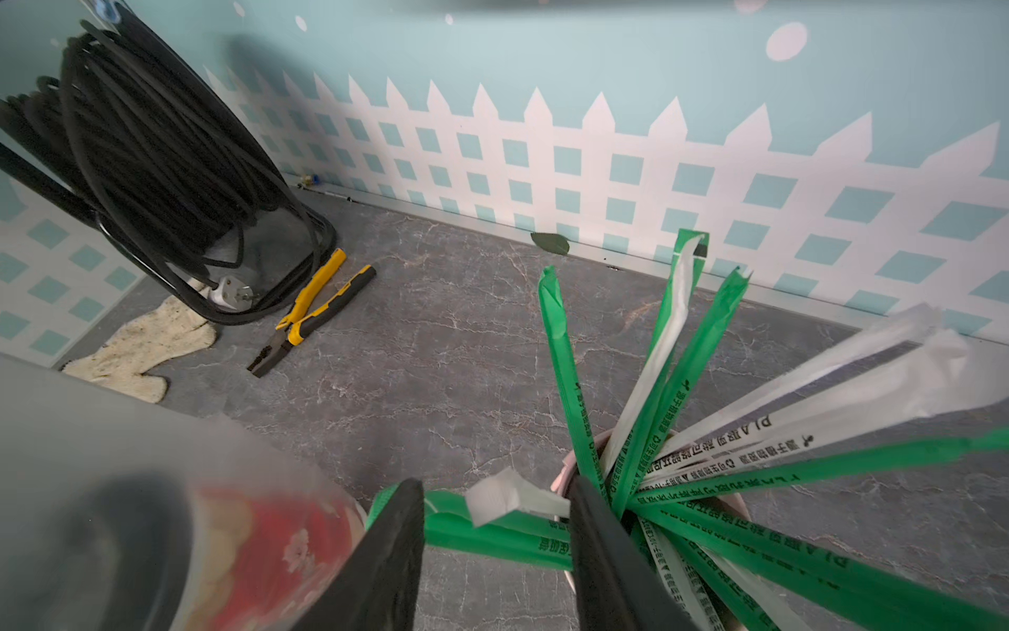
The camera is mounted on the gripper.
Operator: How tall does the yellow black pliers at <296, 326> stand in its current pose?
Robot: 16 mm.
